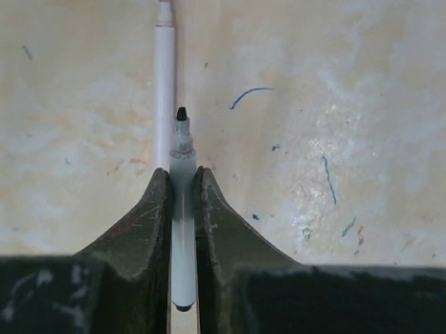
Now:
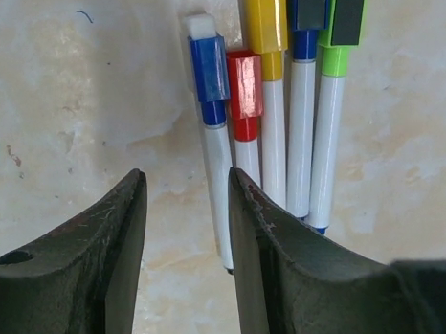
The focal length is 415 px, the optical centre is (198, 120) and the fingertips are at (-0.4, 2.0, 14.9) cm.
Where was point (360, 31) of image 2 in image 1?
out of view
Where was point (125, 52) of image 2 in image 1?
out of view
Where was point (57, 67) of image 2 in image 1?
[436, 186]
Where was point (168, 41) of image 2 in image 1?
out of view
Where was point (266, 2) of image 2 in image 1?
out of view
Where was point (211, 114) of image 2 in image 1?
out of view
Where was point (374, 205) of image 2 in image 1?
out of view
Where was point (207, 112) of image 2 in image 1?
out of view
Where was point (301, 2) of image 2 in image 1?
out of view
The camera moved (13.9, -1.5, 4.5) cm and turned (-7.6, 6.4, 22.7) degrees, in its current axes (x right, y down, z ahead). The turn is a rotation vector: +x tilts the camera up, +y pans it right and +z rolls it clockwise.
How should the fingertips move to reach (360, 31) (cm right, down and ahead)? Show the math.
Match in image 1: out of view, so can't triangulate
Depth ≈ 15.2 cm
Right of the camera = (x − centre x) × depth / focal length = (360 − 198) × 15.2 / 415 = 5.9 cm
Down from the camera = (y − centre y) × depth / focal length = (31 − 120) × 15.2 / 415 = -3.3 cm
Offset = (right, down, depth) − fingertips = (5.9, -3.3, 15.2) − (-0.4, 2.0, 14.9) = (6.3, -5.3, 0.3) cm
Would closing now pinch that exact spot? no
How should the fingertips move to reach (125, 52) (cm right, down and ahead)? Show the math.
Match in image 1: out of view, so can't triangulate
Depth ≈ 15.6 cm
Right of the camera = (x − centre x) × depth / focal length = (125 − 198) × 15.6 / 415 = -2.7 cm
Down from the camera = (y − centre y) × depth / focal length = (52 − 120) × 15.6 / 415 = -2.6 cm
Offset = (right, down, depth) − fingertips = (-2.7, -2.6, 15.6) − (-0.4, 2.0, 14.9) = (-2.3, -4.6, 0.7) cm
Would closing now pinch that exact spot? no
